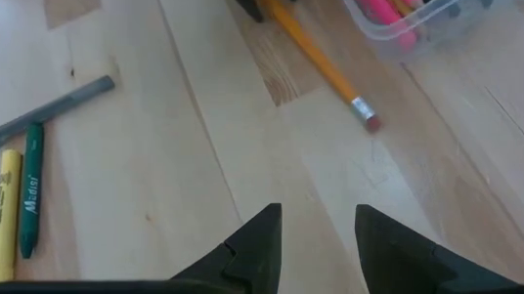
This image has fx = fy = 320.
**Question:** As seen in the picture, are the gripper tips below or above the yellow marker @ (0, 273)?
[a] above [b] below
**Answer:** [a]

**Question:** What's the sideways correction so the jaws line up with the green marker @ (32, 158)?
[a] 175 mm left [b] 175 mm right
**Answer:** [a]

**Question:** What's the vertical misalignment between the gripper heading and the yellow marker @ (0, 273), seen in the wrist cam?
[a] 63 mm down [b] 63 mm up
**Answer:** [a]

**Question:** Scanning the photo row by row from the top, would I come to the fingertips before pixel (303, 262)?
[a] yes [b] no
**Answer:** [a]

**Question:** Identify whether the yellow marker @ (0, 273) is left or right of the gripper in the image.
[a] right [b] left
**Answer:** [b]

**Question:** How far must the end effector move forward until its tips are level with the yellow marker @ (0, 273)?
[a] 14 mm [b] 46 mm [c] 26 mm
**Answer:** [b]

